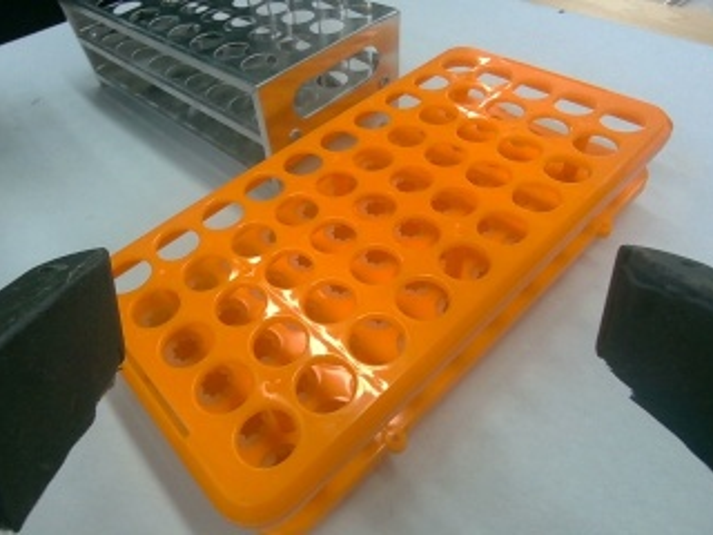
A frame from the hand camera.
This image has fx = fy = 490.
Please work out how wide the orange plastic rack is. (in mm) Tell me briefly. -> Somewhere near 124 mm.
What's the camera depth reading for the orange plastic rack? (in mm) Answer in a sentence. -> I'd estimate 174 mm.
